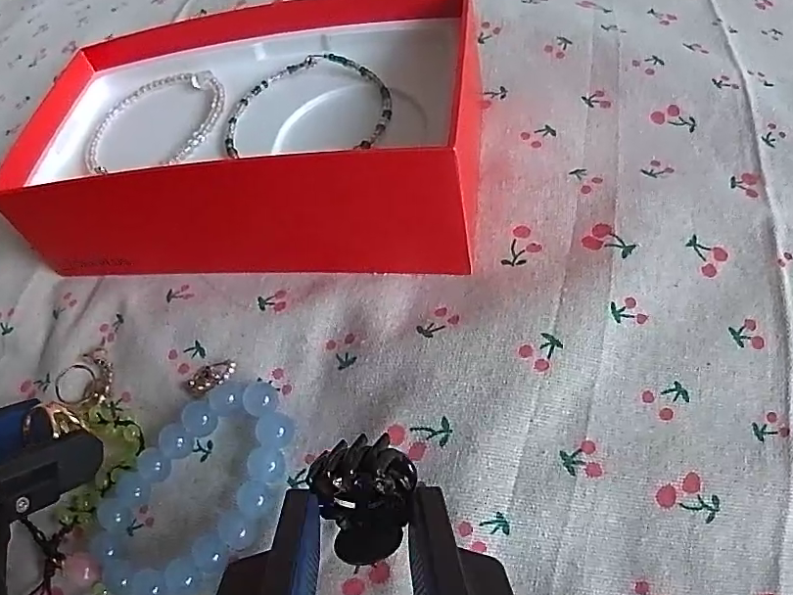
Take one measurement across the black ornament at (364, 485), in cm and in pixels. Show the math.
Actual size ≈ 2.6 cm
Opposite edges: (347, 443), (392, 552)
Apparent size = √((392 - 347)² + (552 - 443)²) = 118 px
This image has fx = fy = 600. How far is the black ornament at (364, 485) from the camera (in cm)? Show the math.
Distance = focal length · actual size / apparent size = 600 · 2.6 / 118 = 13.2 cm
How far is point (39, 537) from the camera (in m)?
0.180
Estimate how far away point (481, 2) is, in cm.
25.2
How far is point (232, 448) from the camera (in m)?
0.187
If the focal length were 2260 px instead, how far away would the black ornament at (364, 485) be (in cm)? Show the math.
Distance = focal length · actual size / apparent size = 2260 · 2.6 / 118 = 49.8 cm
